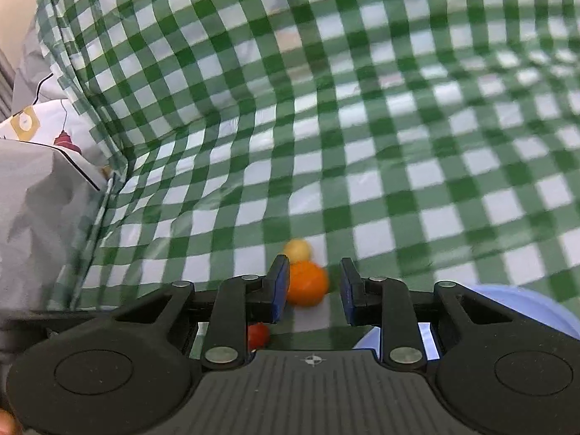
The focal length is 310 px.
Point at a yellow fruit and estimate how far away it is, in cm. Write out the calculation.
Pixel: (297, 249)
Edge pixels: (282, 253), (312, 248)
Apparent size = sqrt((312 - 282)^2 + (253 - 248)^2) = 30 px
Actual size ≈ 2.6 cm
Depth = focal length * actual size / apparent size = 310 * 2.6 / 30 = 26.9 cm
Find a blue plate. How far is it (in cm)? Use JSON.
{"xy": [539, 308], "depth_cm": 16.7}
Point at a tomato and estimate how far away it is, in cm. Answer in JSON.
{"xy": [259, 336], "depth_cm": 23.0}
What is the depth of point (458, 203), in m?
0.264
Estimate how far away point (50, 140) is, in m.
0.369
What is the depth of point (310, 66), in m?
0.423
